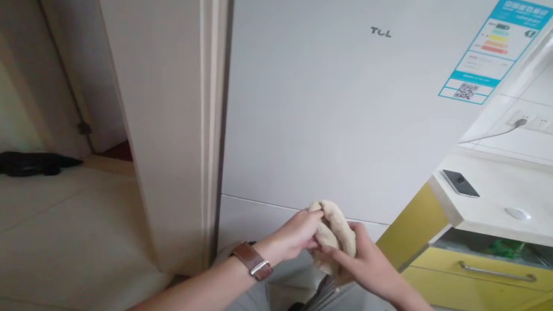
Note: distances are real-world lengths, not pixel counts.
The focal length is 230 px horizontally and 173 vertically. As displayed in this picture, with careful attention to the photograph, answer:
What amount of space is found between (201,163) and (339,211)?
1.327ft

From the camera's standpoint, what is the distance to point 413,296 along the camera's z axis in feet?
0.89

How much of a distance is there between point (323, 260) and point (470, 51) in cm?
52.9

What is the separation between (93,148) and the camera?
6.308 feet

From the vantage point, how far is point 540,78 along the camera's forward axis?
68.3 cm

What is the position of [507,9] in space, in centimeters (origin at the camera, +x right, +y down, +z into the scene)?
(36.2, -30.5, 28.5)

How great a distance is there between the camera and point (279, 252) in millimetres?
322

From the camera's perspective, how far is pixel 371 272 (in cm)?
30.1

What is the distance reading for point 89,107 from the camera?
165.9 cm

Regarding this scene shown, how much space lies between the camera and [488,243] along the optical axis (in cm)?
73.8

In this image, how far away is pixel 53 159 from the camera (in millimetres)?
1920

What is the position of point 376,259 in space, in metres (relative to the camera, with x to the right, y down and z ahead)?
(0.145, 0.196, 0.317)

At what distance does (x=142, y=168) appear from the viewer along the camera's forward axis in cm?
71.0

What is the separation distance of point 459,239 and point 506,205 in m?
0.24

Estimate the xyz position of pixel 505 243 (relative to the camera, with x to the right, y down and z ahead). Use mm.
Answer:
(870, 449, 738)

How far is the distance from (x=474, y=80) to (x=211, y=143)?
59.7 centimetres

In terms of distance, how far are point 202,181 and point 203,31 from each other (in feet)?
1.55
